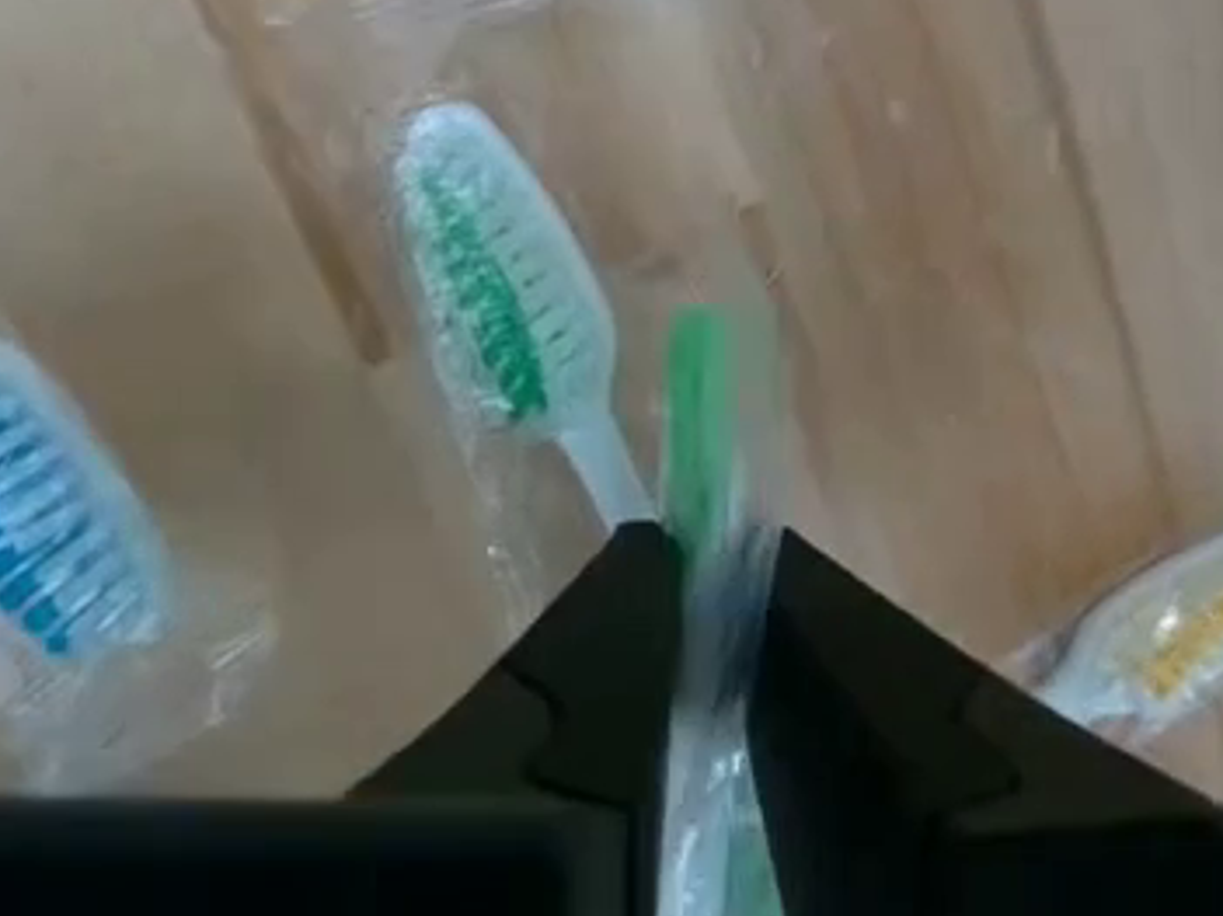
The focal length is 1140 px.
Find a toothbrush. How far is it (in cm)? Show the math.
Location: (510, 287)
Endpoints: (433, 337), (603, 297)
Size in pixels = sqrt((603 - 433)^2 + (337 - 297)^2) = 175 px
True size: about 1.7 cm
Distance from the camera = focal length * true size / size in pixels = 1140 * 1.7 / 175 = 11.1 cm
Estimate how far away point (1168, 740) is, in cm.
13.8
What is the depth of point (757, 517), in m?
0.123
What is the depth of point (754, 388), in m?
0.120
